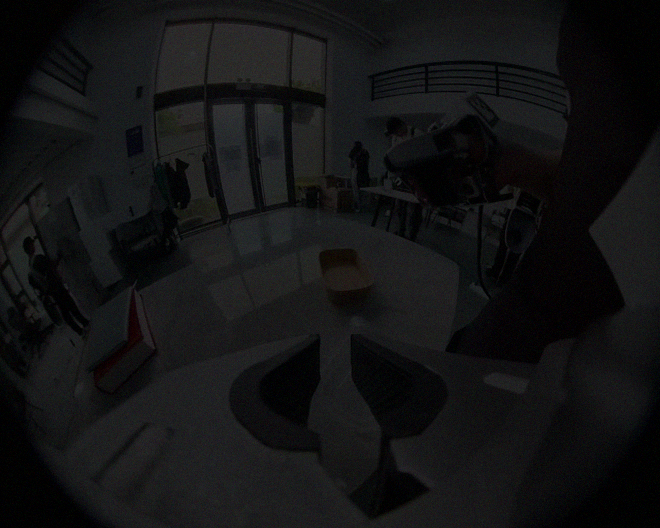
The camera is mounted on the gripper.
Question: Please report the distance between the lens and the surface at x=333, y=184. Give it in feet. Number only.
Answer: 11.7

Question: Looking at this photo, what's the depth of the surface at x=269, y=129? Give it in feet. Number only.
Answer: 8.3

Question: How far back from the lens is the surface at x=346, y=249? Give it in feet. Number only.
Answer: 1.5

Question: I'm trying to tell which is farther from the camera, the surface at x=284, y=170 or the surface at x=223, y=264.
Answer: surface at x=284, y=170

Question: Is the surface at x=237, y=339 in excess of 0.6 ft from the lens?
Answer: yes

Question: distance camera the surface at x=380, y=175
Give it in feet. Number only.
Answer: 15.8

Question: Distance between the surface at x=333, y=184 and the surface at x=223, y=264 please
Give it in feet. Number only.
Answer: 12.0

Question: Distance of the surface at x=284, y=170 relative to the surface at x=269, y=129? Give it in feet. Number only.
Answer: 3.2

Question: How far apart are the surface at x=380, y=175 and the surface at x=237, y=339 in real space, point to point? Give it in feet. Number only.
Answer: 19.0

